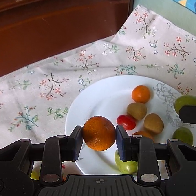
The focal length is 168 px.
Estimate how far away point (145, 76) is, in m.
0.310
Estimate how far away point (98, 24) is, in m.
0.345
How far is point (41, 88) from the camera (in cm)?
27.4
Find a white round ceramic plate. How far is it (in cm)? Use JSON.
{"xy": [100, 95], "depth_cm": 26.3}
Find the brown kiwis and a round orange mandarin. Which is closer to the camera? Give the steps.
Brown kiwis: at (136, 110), depth: about 22.6 cm
Round orange mandarin: at (99, 133), depth: about 13.8 cm
Compare the depths: 13.8 < 22.6
Closer: round orange mandarin
